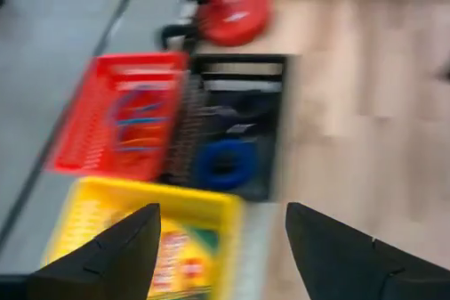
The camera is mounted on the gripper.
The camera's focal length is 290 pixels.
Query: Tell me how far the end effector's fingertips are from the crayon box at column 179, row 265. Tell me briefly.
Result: About 16.9 centimetres from the crayon box at column 179, row 265.
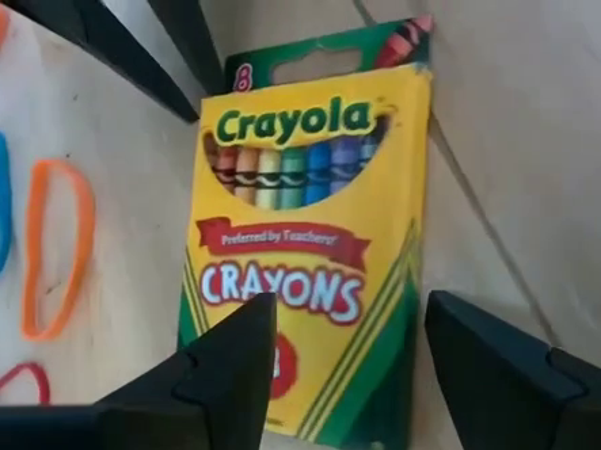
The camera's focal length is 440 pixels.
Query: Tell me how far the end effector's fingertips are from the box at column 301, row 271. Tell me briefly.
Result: About 2.1 centimetres from the box at column 301, row 271.
